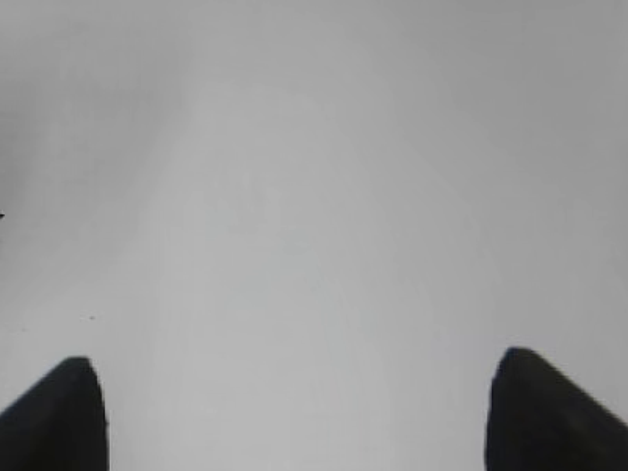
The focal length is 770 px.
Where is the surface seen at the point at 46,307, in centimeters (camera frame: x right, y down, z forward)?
(-13.2, 3.6, 37.9)

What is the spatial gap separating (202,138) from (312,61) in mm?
90

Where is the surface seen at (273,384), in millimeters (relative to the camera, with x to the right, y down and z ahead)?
(-19, 69, 353)

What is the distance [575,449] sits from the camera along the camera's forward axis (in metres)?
0.089

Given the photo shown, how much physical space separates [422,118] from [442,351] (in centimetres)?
15.2

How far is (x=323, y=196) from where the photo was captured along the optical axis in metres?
0.418

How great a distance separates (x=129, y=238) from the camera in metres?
0.402

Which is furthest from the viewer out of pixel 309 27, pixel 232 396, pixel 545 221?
pixel 309 27

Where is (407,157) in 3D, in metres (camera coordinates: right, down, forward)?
(0.053, -0.044, 0.434)

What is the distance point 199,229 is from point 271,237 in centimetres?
3.9

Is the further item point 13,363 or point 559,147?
point 559,147

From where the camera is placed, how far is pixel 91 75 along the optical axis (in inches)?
18.70

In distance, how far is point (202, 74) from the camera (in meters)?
0.475

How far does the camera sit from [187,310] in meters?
0.376

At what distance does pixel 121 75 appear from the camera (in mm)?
475

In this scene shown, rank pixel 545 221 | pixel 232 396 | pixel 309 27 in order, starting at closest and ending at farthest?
pixel 232 396, pixel 545 221, pixel 309 27

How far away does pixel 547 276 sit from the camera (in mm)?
386

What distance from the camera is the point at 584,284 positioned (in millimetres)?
383

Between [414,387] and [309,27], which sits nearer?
[414,387]

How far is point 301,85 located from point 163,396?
8.35 inches

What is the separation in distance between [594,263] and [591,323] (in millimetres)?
35

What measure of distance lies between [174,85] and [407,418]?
250 mm

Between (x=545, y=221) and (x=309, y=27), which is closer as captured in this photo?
(x=545, y=221)
